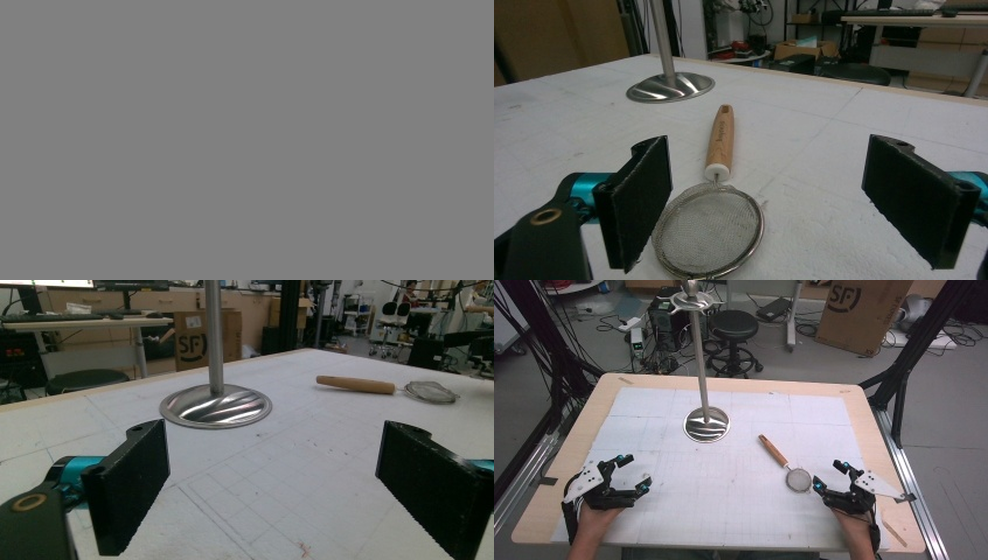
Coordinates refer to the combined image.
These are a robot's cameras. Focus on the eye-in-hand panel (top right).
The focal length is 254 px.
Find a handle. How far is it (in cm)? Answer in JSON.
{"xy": [720, 140], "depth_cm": 22.9}
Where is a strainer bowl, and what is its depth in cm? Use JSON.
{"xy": [710, 237], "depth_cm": 16.0}
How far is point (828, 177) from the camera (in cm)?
20.5
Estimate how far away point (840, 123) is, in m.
0.29
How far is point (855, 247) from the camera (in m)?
0.15
